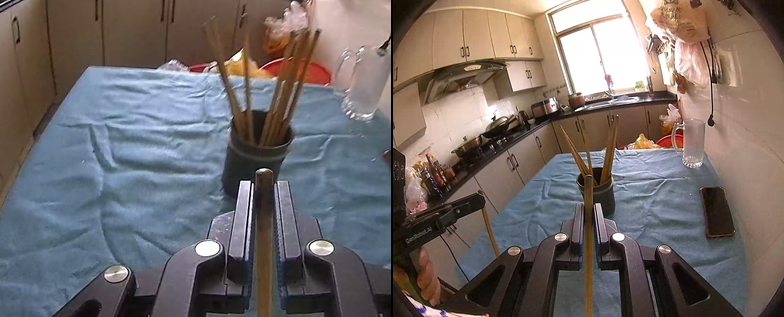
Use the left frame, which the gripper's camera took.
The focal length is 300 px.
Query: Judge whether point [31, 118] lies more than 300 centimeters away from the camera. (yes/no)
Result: No
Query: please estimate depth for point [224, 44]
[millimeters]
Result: Estimated at 1516 millimeters.
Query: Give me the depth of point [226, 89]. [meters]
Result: Approximately 0.343 meters.
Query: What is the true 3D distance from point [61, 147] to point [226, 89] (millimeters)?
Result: Best guess: 283 millimeters.
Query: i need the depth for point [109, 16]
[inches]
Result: Maybe 55.6 inches.
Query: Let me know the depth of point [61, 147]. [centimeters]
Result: Close to 44.6 centimeters.
